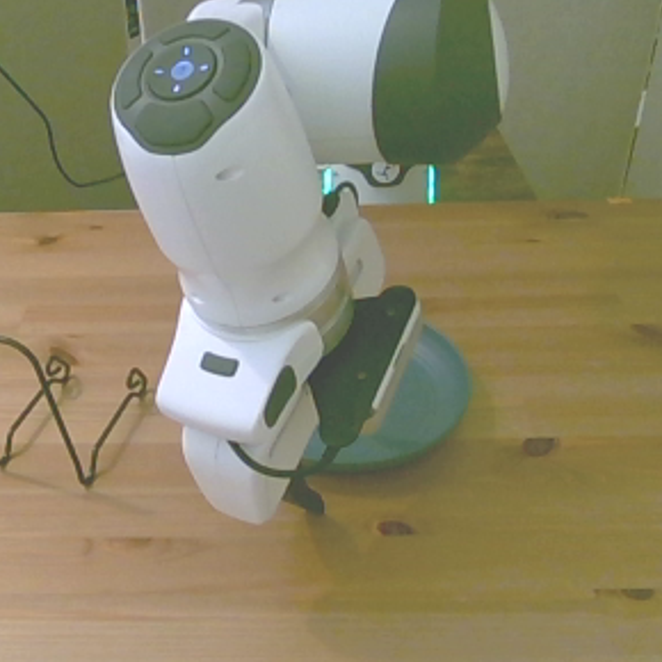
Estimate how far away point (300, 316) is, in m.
0.459
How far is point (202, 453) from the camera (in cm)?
48.4
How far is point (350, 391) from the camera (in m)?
0.645
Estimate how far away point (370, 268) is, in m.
0.583
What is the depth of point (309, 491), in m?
0.583
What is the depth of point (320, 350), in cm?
48.4
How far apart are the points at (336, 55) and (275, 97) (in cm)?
5.9
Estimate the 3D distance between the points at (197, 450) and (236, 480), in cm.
2.6
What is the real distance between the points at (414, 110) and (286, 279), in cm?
10.2
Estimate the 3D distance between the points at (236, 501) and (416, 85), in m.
0.244
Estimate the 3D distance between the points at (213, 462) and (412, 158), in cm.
19.2
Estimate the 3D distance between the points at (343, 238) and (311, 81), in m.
0.128
